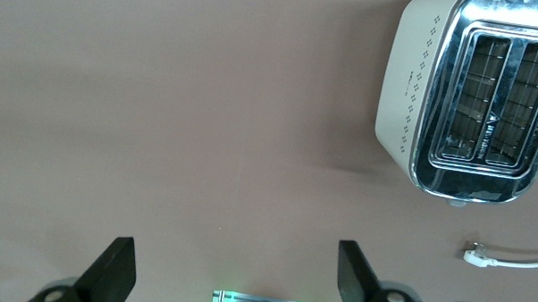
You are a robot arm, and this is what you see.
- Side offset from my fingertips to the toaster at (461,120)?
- 254 mm to the right
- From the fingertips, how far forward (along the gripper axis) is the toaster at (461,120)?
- 254 mm
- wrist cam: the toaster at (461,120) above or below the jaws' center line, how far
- 32 mm up
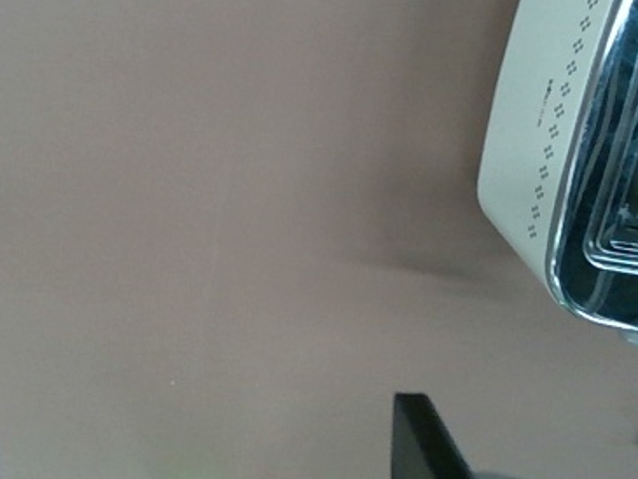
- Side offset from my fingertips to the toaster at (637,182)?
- 256 mm to the right
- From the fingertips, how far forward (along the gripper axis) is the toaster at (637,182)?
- 252 mm
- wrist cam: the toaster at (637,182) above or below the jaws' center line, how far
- 17 mm up
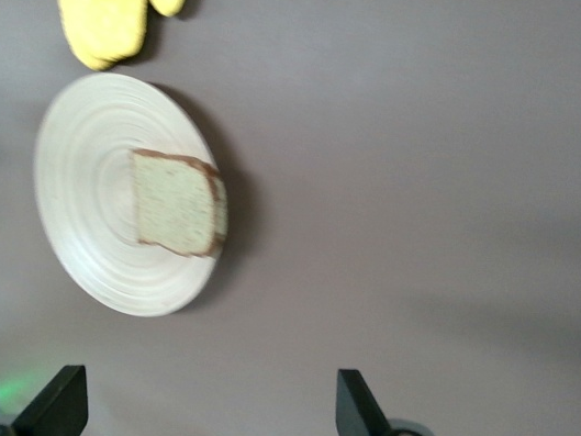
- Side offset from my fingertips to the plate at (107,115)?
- 151 mm to the left
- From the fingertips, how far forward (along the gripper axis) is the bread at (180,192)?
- 298 mm
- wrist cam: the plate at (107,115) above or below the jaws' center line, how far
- 147 mm up
